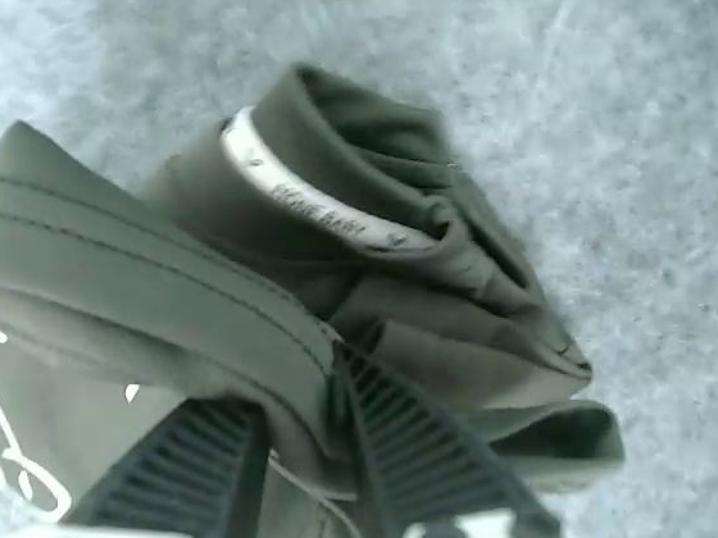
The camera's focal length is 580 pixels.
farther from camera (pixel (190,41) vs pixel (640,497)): pixel (640,497)
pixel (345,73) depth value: 18.1 cm
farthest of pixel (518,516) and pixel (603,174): pixel (603,174)
